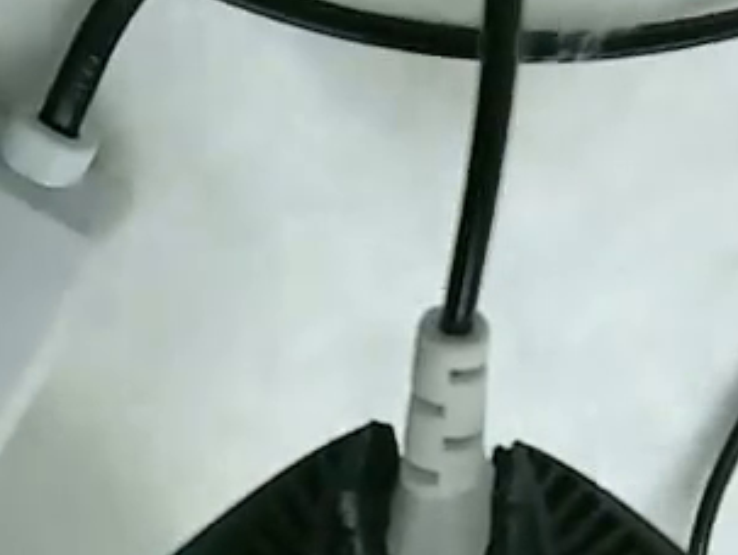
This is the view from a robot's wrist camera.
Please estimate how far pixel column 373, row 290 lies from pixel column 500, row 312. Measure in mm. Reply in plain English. ~20 mm
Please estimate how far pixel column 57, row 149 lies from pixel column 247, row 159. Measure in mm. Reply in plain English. ~27 mm
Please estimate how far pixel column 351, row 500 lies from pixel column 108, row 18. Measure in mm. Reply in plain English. ~77 mm
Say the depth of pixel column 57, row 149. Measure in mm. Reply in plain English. Its depth is about 159 mm.
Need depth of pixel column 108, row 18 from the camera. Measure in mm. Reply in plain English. Looks like 155 mm.
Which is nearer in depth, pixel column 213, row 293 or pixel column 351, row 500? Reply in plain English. Going with pixel column 351, row 500.
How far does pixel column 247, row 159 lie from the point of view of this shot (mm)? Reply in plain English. Its depth is about 169 mm.
